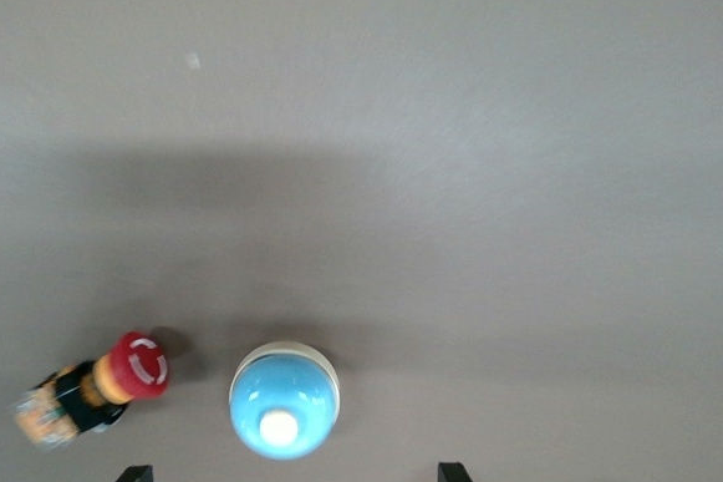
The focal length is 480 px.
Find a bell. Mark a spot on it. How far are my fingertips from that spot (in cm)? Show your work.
Where the fingertips would meet: pixel (296, 472), depth ≈ 16.4 cm
Bell: pixel (281, 401), depth ≈ 25.4 cm
Ahead = object depth - fingertip depth = 25.4 - 16.4 = 9.0 cm
Right of the fingertips ≈ -1.3 cm
Down from the fingertips ≈ -0.5 cm
Total distance = √(ahead² + right² + down²) = √(9.0² + (-1.3)² + (-0.5)²) = 9.1 cm
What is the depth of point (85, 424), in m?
0.265
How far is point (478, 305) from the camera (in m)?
0.276
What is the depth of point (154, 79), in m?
0.247
